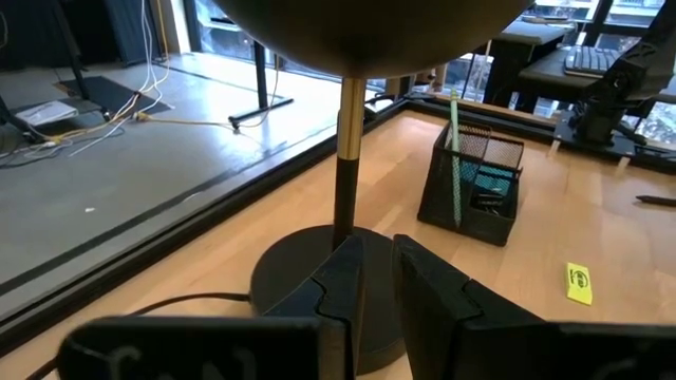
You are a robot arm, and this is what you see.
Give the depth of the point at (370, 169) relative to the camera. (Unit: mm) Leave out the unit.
527
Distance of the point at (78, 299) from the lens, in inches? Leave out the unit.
11.3
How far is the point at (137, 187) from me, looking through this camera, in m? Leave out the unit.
1.951
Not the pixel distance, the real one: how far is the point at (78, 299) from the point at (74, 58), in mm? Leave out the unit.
3434
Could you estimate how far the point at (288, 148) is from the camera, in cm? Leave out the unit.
253.9
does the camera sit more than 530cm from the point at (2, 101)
No
